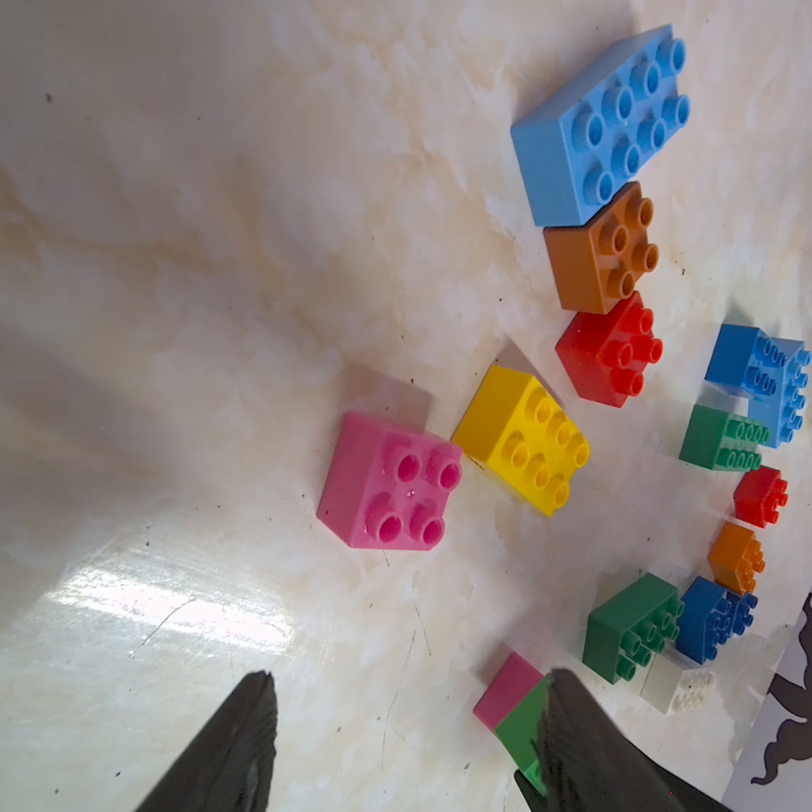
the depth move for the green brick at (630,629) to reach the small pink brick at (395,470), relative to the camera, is closer
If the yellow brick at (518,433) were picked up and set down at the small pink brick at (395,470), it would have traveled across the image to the left.
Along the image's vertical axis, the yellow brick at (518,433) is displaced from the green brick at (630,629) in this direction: up.
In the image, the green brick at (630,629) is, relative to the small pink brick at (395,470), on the right.
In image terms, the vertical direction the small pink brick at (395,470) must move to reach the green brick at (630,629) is down.
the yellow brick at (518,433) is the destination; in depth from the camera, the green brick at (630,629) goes closer
